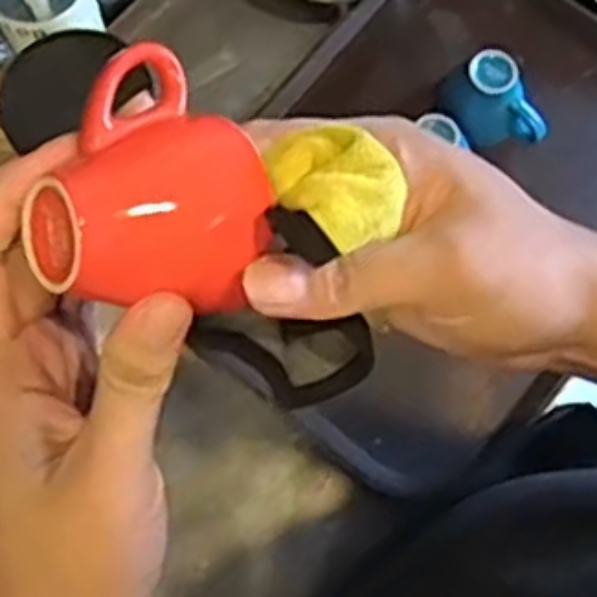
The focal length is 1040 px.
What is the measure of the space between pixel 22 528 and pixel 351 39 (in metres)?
0.588

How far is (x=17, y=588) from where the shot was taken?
1.046 feet

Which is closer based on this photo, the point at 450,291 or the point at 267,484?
the point at 450,291

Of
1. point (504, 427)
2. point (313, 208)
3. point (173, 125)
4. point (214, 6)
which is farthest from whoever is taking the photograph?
point (214, 6)

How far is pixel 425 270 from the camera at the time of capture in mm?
315

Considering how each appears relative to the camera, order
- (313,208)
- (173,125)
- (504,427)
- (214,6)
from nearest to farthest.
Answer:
1. (313,208)
2. (173,125)
3. (504,427)
4. (214,6)

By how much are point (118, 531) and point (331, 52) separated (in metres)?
0.576

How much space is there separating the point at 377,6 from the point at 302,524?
0.394 m

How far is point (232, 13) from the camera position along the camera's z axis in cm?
82.5

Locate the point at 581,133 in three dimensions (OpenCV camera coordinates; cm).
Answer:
(21.9, -12.8, 80.2)

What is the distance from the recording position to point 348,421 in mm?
737

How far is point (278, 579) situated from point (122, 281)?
0.463 meters

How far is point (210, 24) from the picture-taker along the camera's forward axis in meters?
0.821

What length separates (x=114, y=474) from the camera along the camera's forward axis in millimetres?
319

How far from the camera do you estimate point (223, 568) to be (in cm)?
73.2

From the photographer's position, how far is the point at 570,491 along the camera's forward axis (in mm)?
412

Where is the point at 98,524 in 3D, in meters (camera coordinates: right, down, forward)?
(-0.060, 0.068, 0.318)

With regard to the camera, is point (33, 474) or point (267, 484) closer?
point (33, 474)

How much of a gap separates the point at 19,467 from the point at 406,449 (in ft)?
1.464

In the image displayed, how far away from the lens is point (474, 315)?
329mm

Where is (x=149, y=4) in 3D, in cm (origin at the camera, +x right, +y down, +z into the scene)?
(-12.2, -24.2, 84.8)
